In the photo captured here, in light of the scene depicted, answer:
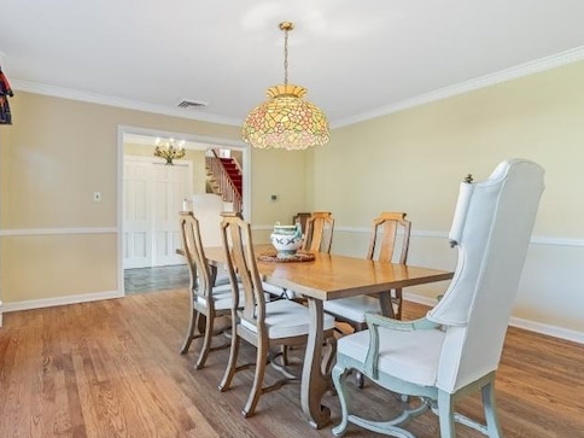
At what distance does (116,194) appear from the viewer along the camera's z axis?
14.3 feet

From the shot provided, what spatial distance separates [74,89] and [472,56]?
4106 mm

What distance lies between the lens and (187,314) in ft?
12.1

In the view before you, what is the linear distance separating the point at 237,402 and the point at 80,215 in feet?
10.5

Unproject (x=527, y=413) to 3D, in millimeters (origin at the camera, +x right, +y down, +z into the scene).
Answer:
(1257, 1040, 1997)

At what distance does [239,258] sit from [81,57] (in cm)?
257

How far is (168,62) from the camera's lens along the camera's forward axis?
127 inches

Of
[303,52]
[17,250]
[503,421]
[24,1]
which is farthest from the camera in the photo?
[17,250]

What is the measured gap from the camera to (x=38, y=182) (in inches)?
151

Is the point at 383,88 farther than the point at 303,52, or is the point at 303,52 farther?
the point at 383,88

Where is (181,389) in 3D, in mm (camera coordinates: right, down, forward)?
(-673, 1030, 2153)

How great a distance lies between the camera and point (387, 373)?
1.51 m

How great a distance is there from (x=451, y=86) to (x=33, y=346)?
15.2 feet

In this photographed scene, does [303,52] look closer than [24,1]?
No

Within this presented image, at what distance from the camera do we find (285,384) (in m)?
2.22

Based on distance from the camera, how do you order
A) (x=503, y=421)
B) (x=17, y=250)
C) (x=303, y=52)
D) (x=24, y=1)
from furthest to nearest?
(x=17, y=250) > (x=303, y=52) > (x=24, y=1) > (x=503, y=421)

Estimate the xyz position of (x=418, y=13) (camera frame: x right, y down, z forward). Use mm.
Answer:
(854, -1401, 2499)

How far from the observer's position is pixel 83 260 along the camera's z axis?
4136 mm

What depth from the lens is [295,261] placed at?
8.38 ft

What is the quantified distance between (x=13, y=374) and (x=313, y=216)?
259cm

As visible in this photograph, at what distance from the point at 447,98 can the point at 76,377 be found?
4321mm

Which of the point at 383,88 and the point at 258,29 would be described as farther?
the point at 383,88

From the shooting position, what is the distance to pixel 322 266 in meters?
2.36
